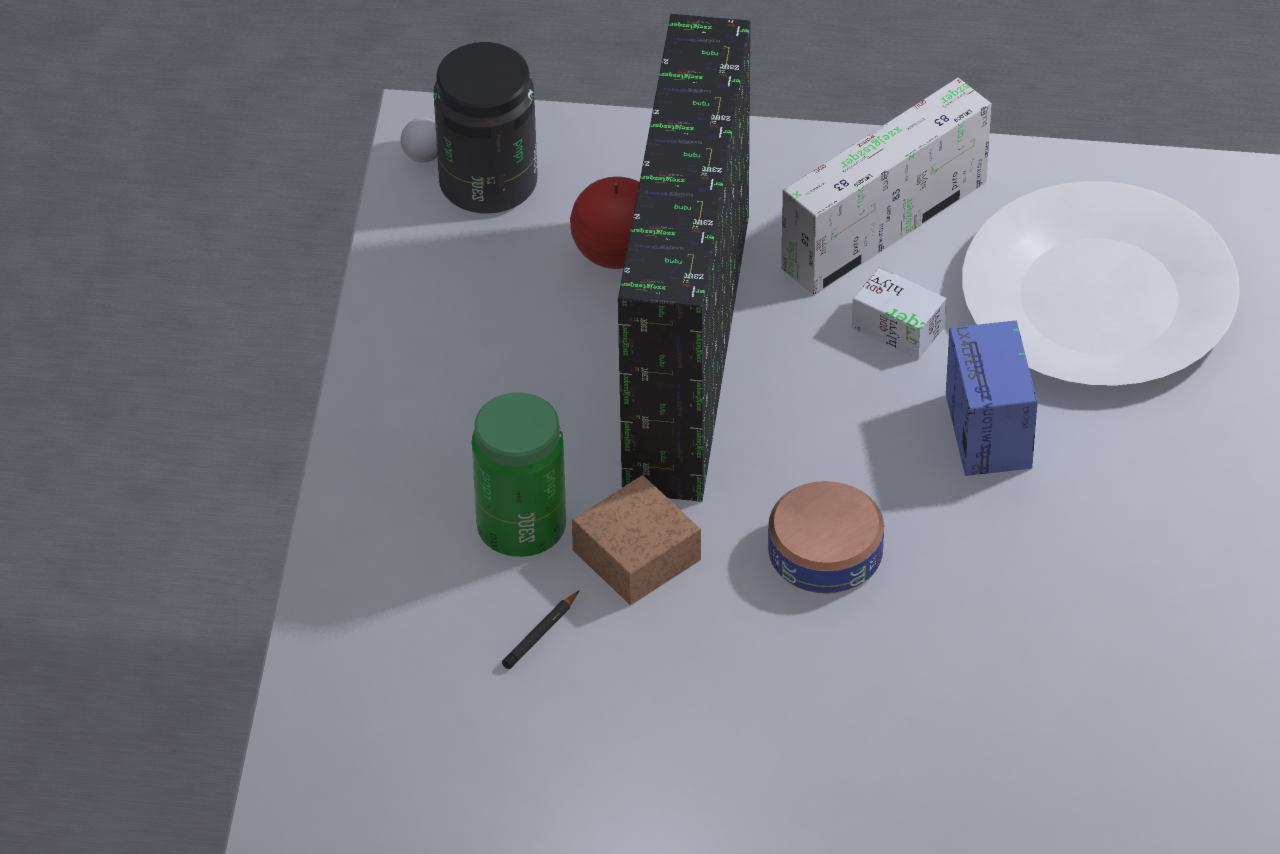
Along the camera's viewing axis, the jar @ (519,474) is 3.45 meters out.
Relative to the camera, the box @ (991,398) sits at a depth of 3.52 meters.
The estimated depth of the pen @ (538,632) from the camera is 3.47 meters.
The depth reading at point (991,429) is 3.54 meters.
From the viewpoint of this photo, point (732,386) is 3.64 meters away.
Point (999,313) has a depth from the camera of 3.66 meters.
